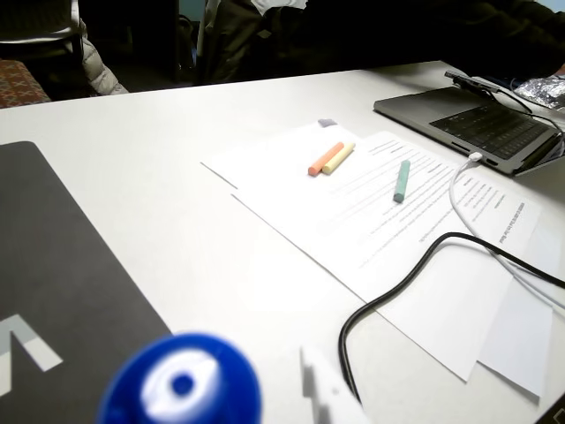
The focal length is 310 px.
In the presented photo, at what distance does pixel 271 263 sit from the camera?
0.198 meters

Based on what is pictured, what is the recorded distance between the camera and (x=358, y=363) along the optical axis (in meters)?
0.159

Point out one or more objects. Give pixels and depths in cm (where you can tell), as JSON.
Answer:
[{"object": "blue cap", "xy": [181, 382]}, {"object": "laptop", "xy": [477, 124], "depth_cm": 45.3}, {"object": "black cable", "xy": [397, 286]}]

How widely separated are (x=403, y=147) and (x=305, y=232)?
0.715 feet

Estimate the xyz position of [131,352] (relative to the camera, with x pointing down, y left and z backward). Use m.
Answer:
(0.064, 0.070, -0.144)

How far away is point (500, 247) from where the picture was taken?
0.842 feet

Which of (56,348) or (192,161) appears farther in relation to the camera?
(192,161)

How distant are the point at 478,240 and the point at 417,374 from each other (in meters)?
0.138

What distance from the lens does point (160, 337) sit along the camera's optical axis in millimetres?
151

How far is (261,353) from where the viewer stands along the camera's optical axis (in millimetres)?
154

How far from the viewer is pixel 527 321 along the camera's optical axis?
7.84 inches

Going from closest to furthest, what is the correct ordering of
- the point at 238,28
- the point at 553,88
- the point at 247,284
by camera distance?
the point at 247,284 < the point at 553,88 < the point at 238,28

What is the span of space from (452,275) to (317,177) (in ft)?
0.441

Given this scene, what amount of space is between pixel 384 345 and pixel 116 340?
0.138 metres

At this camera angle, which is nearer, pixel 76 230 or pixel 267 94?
pixel 76 230

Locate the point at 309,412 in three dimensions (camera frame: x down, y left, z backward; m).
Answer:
(0.088, -0.013, -0.138)

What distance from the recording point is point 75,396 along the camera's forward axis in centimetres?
12.7

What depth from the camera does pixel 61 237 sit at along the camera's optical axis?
18.4 cm
